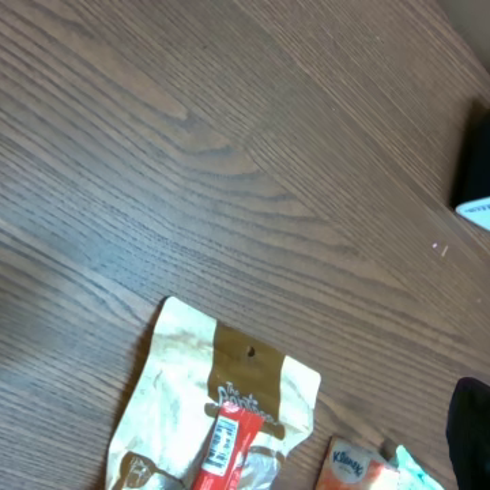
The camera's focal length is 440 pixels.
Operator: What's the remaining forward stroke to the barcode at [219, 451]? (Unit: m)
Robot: Estimated 0.116 metres.
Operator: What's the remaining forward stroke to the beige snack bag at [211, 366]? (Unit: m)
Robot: Estimated 0.151 metres.
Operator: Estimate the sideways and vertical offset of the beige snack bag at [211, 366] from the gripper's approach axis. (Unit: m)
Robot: The gripper should go 0.001 metres to the right and 0.124 metres down.
